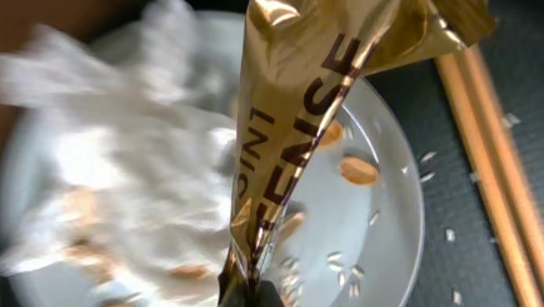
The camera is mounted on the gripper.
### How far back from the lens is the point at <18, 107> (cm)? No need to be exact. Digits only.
20

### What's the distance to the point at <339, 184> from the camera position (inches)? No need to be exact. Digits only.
8

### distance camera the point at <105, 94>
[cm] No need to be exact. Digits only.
18

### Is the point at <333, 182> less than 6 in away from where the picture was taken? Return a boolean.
False

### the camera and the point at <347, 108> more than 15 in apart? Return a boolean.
False

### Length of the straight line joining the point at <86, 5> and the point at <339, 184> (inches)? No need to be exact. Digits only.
6

